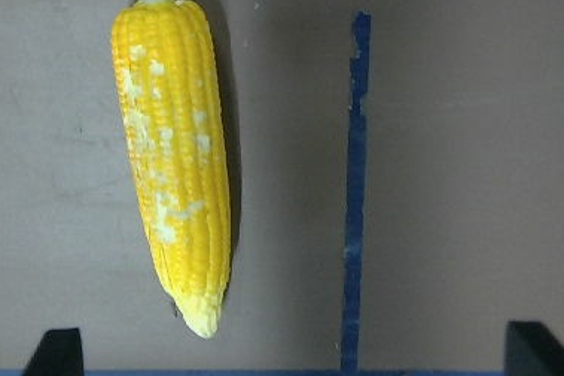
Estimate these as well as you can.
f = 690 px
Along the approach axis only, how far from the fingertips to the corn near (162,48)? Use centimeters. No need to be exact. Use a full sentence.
The forward offset of the corn near (162,48) from the gripper's fingertips along the gripper's pointing direction is 17 centimeters.
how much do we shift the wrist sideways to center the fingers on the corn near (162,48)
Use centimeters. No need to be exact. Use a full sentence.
The lateral move that lines the hand up with the corn near (162,48) is 5 centimeters to the left.
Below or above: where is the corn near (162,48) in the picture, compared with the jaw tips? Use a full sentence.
In the picture, the corn near (162,48) is above the jaw tips.
